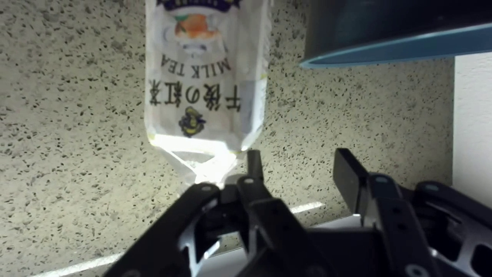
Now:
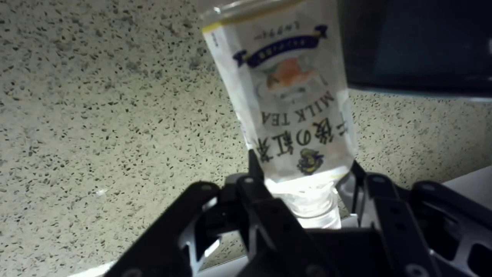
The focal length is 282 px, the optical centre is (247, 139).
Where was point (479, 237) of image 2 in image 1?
on the gripper
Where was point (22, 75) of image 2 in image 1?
[3, 39]
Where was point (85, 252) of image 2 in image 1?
[38, 236]
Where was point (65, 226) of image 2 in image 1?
[20, 204]
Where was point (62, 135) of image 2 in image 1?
[34, 105]
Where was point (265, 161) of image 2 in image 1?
moved
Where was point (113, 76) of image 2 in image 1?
[97, 53]
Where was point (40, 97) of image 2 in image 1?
[17, 63]
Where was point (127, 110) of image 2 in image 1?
[106, 88]
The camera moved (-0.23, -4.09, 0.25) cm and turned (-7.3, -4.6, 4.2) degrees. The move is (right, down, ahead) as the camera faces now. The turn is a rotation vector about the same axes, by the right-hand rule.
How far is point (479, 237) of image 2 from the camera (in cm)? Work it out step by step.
Match in image 1: it moves with the camera, so can't triangulate
Depth by eye ≈ 9.6 cm
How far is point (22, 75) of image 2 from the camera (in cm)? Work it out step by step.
Match in image 1: (3, 39)
Lens distortion: small
Without the rotation = (3, 39) rotated by (7.3, 4.6, -4.2) degrees = (22, 22)
Parallax in y = 22 − 75 = -53 px
Pixels from centre = 22 − 139 = -117 px
Depth = (focal length × move down − pixels from centre × move ahead) / parallax = (282 × (-4.09) − (-117) × 0.25) / (-53) = (-1153.38 − (-29.25)) / (-53) = -1124.13 / (-53) = 21.2 cm
